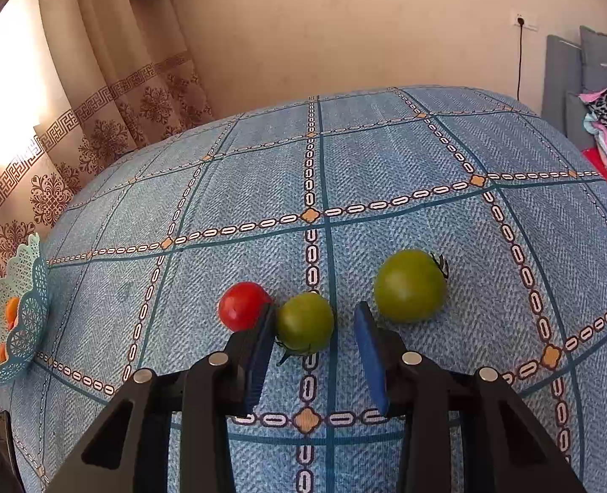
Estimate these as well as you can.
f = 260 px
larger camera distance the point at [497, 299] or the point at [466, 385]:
The point at [497, 299]
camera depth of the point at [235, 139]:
30.7 cm
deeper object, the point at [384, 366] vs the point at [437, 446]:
The point at [384, 366]
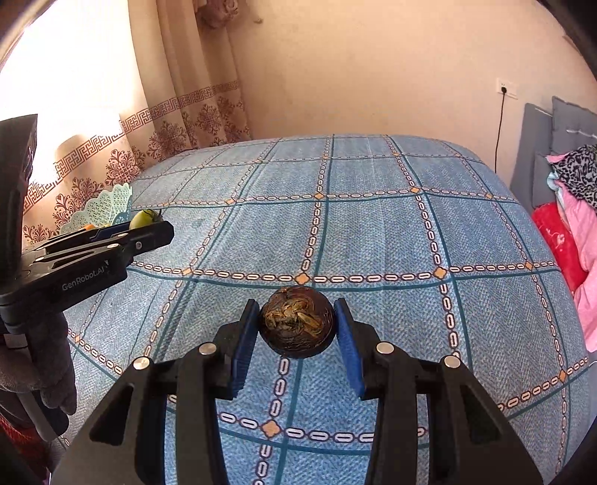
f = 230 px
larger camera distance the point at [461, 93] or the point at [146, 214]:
The point at [461, 93]
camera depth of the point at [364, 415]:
11.4 cm
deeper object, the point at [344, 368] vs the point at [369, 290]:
The point at [369, 290]
